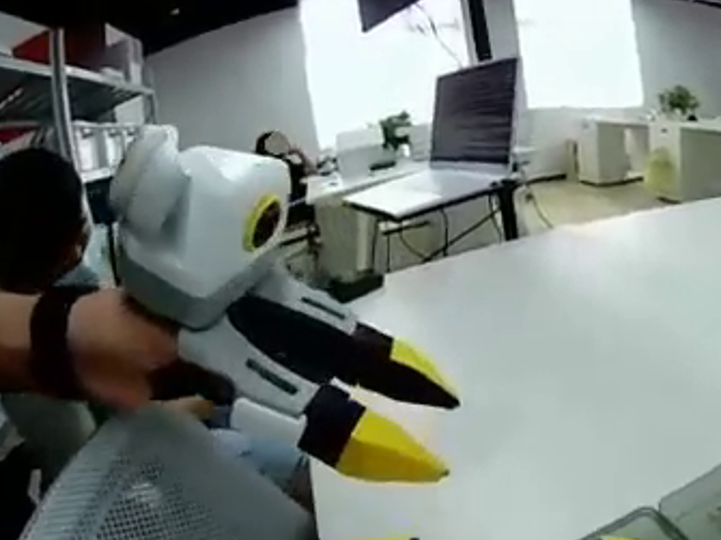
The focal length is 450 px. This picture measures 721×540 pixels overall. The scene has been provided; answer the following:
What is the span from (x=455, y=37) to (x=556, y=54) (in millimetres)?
1173

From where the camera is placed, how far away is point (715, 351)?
13.53 inches

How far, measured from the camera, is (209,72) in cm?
431.4

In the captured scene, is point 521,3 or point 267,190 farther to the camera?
point 521,3

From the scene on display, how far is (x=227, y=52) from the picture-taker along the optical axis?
4271 mm

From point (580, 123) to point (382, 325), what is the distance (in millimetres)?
4907

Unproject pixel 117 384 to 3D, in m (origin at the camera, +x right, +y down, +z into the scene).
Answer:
(-0.132, 0.052, 0.211)

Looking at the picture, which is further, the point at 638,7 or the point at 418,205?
the point at 638,7

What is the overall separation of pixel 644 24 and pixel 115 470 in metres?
6.187

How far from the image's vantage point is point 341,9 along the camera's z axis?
419.4cm

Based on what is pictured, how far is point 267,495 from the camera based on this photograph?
30.4cm

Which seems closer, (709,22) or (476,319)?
(476,319)

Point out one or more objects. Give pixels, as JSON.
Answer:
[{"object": "dark wristband", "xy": [54, 340]}]

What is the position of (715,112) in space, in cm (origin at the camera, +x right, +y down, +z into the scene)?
(440.5, -233.9, 440.8)

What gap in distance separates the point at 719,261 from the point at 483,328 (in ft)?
1.295

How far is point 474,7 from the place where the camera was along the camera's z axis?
2.877 ft

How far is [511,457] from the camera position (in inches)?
12.38

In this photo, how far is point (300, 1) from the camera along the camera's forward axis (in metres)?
4.151
